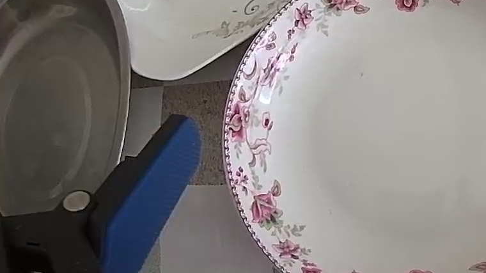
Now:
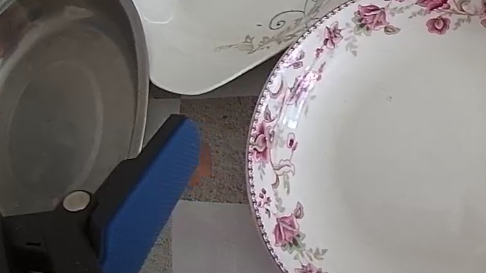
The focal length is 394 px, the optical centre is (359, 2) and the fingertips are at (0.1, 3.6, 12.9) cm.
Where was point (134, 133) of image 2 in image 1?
[118, 120]
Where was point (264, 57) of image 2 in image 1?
[238, 40]
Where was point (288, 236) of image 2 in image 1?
[266, 213]
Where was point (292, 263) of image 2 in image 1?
[269, 239]
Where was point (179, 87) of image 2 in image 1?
[159, 74]
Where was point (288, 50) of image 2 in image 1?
[260, 33]
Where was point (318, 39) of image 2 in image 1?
[289, 21]
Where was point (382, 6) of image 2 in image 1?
out of view
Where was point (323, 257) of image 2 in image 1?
[300, 233]
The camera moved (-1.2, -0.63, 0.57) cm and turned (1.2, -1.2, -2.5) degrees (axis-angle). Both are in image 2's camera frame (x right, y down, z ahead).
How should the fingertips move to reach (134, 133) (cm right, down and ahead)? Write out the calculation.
In image 1: (118, 120)
Lens distortion: too large to triangulate
Depth by eye ≈ 16.7 cm
Right of the camera ≈ -11.4 cm
Down from the camera ≈ 6.6 cm
From the fingertips = (right, down, depth) - fingertips = (-11.4, 6.6, 16.7) - (0.1, 3.6, 12.9) = (-11.5, 3.0, 3.8) cm
Would the fingertips close on that exact spot? no
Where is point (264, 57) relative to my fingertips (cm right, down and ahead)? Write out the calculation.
In image 1: (238, 40)
Lens distortion: too large to triangulate
Depth by eye ≈ 19.2 cm
Right of the camera ≈ -4.8 cm
Down from the camera ≈ 2.7 cm
From the fingertips = (right, down, depth) - fingertips = (-4.8, 2.7, 19.2) - (0.1, 3.6, 12.9) = (-4.9, -0.9, 6.3) cm
Would the fingertips close on that exact spot? no
